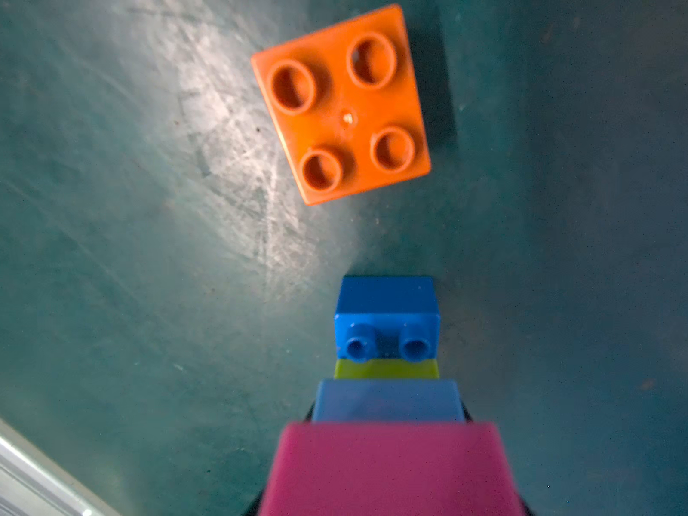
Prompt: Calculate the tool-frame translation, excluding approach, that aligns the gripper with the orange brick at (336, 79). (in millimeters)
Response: left: 14 mm, then up: 91 mm

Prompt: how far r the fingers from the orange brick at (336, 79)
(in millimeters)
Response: 93 mm

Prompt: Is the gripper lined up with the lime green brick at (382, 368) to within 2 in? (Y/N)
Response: Y

